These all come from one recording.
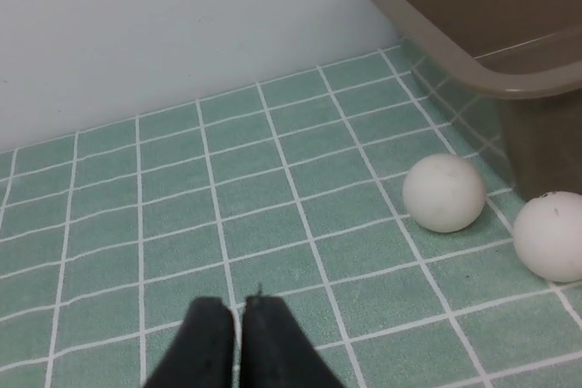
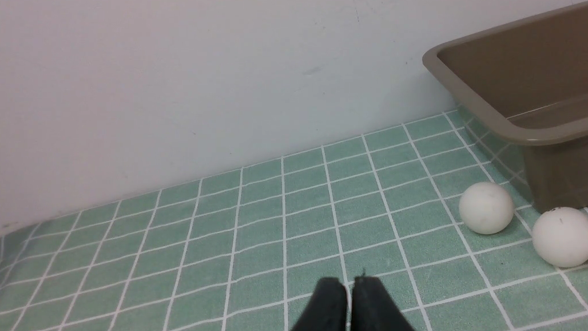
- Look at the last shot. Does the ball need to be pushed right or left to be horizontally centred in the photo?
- Left
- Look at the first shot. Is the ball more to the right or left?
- Right
